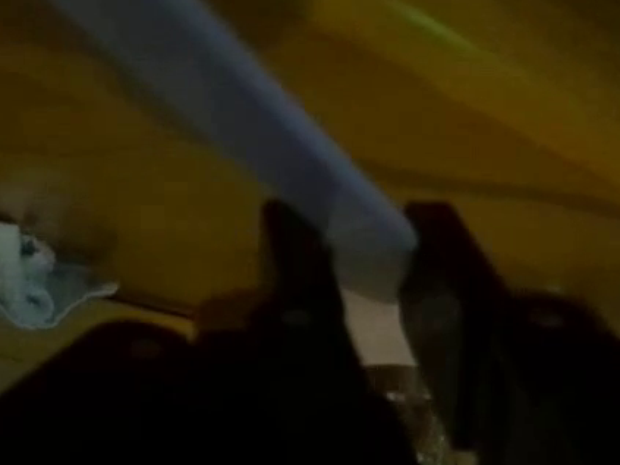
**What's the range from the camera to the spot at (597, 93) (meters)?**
About 0.265 meters.

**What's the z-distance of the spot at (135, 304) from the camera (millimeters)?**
I'd say 565 millimeters.

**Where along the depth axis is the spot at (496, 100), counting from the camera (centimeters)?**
Close to 24.6 centimeters.

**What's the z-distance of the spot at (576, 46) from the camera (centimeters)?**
Roughly 26.2 centimeters from the viewpoint.

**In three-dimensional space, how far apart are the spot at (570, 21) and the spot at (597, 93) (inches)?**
Around 0.7 inches, point to point.

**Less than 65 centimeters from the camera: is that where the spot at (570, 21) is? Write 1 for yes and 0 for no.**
1

